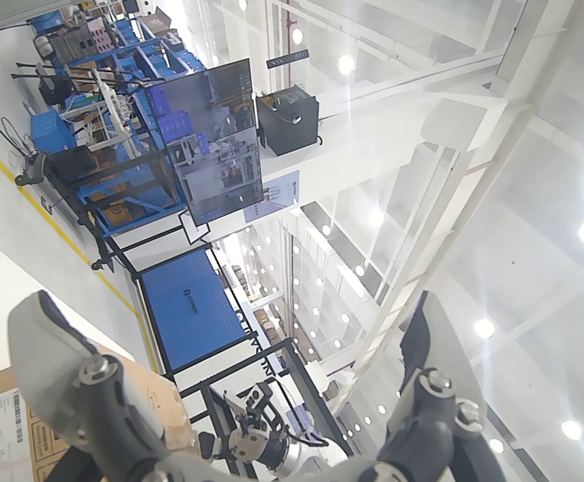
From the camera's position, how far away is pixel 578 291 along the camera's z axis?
12.887ft

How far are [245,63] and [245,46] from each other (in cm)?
348.8

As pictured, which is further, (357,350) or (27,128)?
(357,350)

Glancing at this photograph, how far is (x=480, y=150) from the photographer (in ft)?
15.124

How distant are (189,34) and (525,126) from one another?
5.376 meters

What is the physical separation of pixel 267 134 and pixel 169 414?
3.973 m

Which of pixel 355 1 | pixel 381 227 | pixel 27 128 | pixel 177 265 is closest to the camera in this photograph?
pixel 27 128

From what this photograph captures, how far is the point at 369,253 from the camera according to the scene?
5.729 meters

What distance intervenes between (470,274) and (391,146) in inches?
97.08

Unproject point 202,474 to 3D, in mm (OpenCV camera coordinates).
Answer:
(-19, 48, 56)

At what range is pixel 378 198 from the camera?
17.537 feet

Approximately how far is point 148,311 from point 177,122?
2156 millimetres

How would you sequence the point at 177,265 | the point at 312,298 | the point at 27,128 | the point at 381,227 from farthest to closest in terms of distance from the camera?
the point at 312,298 → the point at 381,227 → the point at 177,265 → the point at 27,128

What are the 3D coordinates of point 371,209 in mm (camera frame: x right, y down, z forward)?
(1365, -534, 5467)

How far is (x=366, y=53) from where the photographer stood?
482.7 centimetres

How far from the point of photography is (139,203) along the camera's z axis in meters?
3.293

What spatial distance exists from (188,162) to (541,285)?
15.942 feet

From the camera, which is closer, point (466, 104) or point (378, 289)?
point (466, 104)

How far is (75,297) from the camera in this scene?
2002 millimetres

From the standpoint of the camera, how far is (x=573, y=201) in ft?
13.146

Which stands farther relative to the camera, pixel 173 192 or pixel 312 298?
pixel 312 298

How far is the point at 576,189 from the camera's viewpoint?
396.3 cm

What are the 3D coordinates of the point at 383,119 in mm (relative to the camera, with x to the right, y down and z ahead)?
(1278, -1691, 4568)
